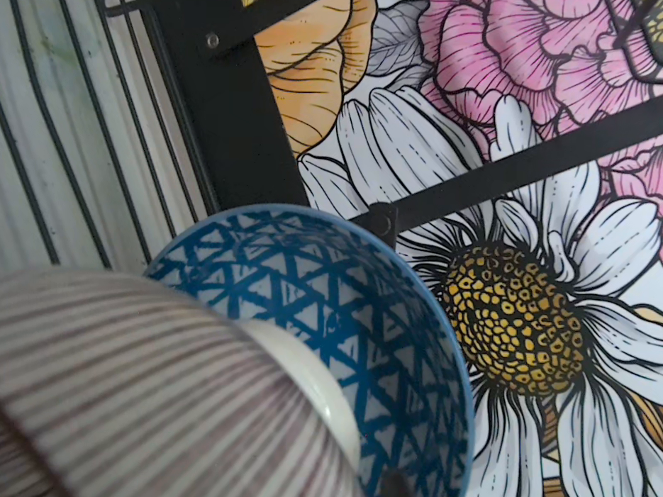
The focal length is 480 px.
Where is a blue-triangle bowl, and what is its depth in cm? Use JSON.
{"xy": [348, 304], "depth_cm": 18.2}
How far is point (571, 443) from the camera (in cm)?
31.1
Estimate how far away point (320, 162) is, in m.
0.35
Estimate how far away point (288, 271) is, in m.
0.18
